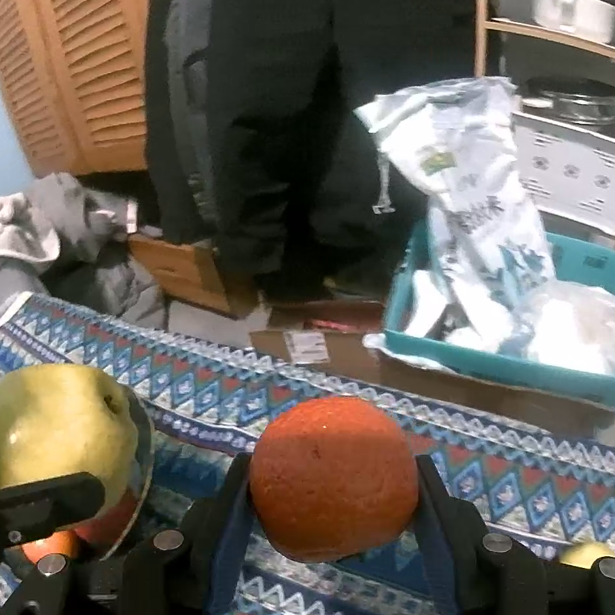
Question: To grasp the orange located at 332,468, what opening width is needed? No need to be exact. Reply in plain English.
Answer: Around 42 millimeters, I'd say.

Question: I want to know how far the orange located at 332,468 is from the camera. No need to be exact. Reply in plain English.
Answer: I'd estimate 91 millimeters.

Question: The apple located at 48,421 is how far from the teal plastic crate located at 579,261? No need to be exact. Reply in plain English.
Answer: It comes to 684 millimeters.

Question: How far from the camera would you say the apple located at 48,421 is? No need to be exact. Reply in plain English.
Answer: Close to 114 millimeters.

